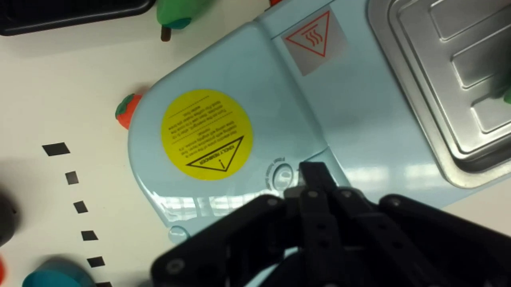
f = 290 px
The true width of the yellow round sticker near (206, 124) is 6.4 cm.
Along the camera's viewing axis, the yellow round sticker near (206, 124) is 20.0 cm out.
